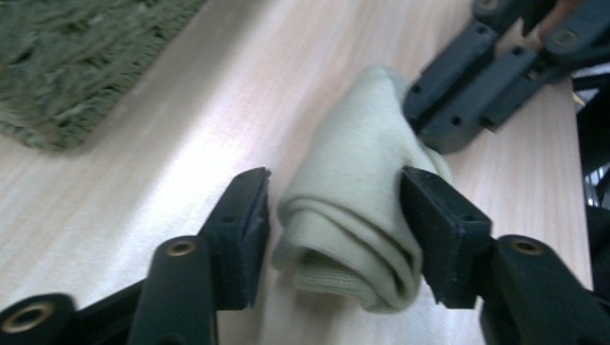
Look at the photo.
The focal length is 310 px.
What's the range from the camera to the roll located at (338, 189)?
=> 79 mm.
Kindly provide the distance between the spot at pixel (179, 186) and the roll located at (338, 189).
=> 59 mm.
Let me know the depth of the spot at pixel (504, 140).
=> 151 mm.
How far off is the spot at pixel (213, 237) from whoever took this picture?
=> 67 mm.
